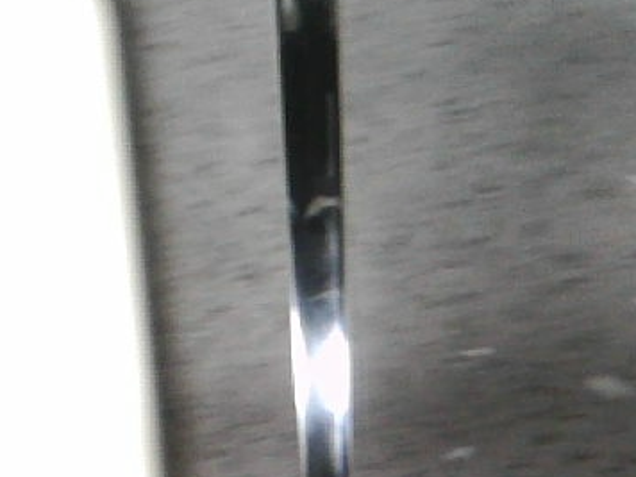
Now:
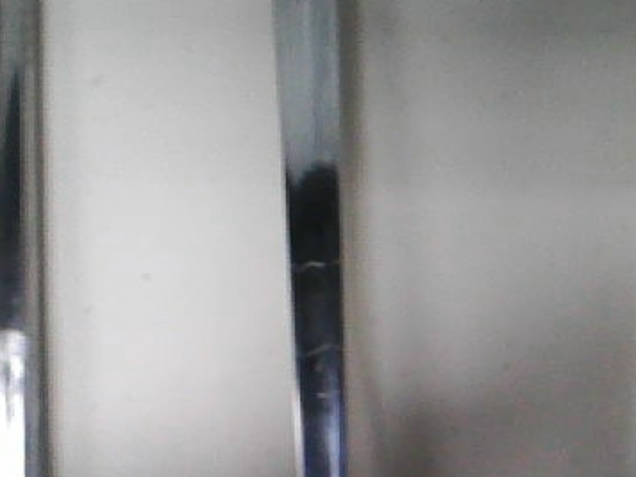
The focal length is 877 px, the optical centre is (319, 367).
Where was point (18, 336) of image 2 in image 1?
out of view
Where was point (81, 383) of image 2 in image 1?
out of view
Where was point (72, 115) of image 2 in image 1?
out of view
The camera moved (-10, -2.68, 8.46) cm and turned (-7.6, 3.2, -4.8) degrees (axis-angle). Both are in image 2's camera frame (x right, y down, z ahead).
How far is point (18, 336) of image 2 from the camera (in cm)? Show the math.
Match in image 1: out of view, so can't triangulate
Estimated depth ≈ 12.3 cm
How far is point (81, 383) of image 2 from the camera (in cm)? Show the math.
Match in image 1: out of view, so can't triangulate
Estimated depth ≈ 12.4 cm
